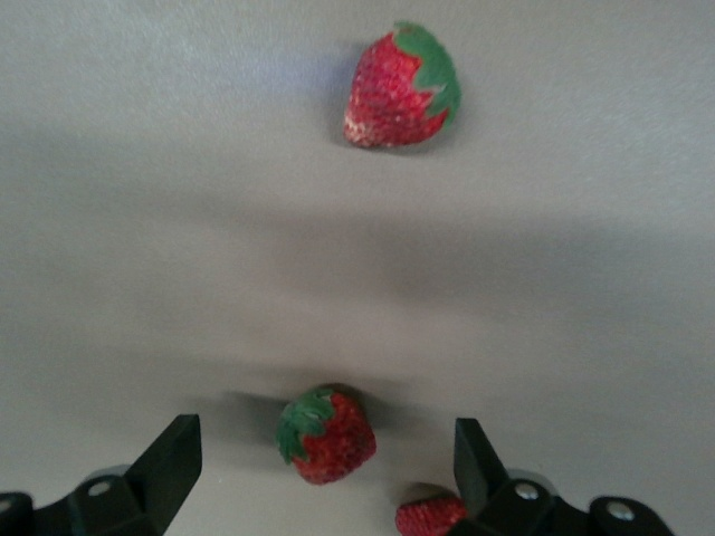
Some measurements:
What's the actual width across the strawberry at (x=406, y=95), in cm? It's about 3.1 centimetres across.
